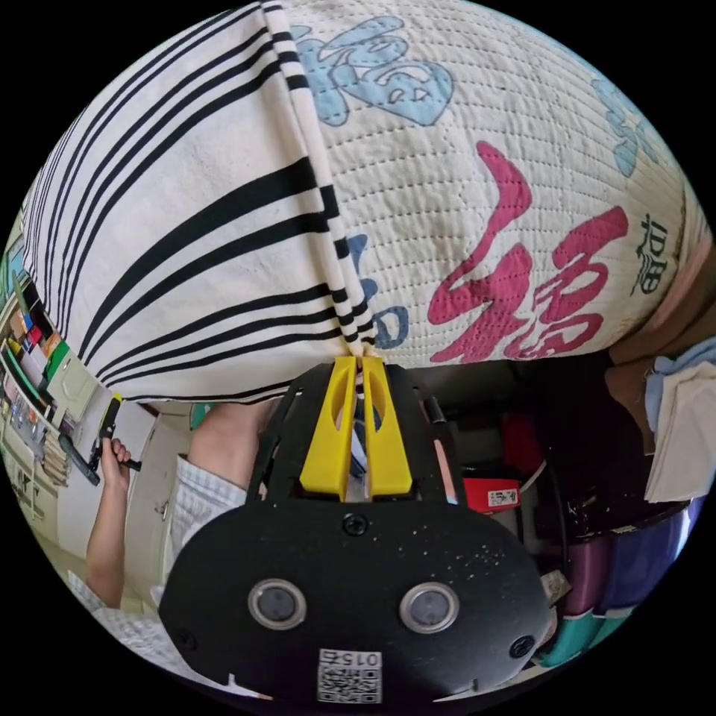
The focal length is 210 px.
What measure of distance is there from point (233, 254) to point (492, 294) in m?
0.14

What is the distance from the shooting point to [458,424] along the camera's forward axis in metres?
1.08

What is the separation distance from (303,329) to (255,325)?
0.03 m

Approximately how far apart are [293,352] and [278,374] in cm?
3.0

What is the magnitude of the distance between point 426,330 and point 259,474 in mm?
123

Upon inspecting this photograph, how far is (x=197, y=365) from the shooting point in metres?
0.14

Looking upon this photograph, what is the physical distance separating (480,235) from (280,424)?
0.13 metres

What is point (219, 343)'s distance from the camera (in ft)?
0.43

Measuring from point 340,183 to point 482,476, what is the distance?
75.6cm

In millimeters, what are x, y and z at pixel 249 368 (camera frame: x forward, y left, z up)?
(151, 86, -5)

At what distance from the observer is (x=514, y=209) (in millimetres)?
71

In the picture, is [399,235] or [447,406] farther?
[447,406]

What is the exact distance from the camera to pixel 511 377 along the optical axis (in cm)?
91.2

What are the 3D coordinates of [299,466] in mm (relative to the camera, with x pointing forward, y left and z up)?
(63, 20, -35)

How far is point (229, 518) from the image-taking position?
1.65 inches

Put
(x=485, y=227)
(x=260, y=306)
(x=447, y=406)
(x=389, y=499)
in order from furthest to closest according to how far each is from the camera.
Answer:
(x=447, y=406)
(x=260, y=306)
(x=485, y=227)
(x=389, y=499)

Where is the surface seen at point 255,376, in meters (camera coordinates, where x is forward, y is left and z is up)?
(0.159, 0.085, -0.012)

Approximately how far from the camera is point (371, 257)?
9.8 centimetres

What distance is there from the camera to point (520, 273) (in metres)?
0.09

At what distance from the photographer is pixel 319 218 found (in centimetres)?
7.7

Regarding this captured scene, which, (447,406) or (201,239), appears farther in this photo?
(447,406)

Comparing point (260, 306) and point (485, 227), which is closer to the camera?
point (485, 227)

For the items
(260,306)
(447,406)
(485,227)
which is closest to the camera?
(485,227)
